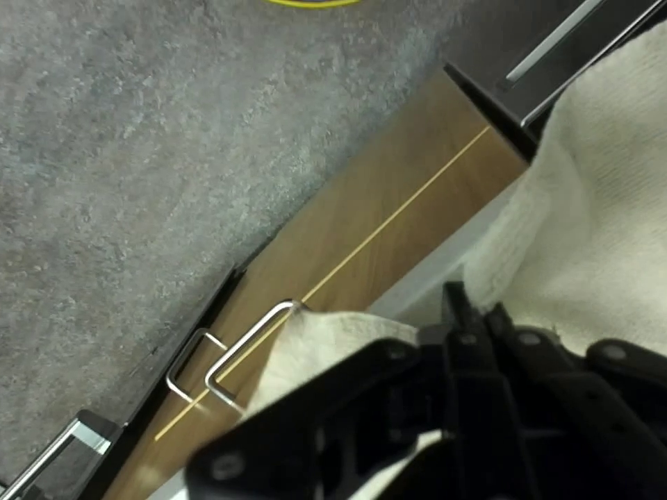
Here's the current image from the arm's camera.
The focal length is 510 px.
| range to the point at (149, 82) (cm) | 111.9 |
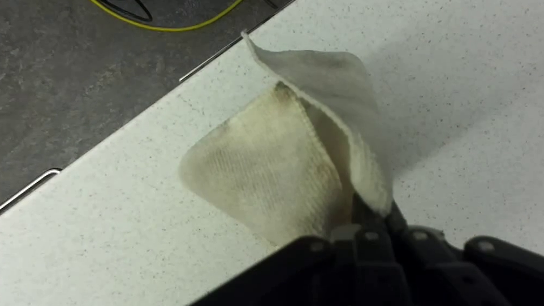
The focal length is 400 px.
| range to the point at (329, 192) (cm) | 16.7 |
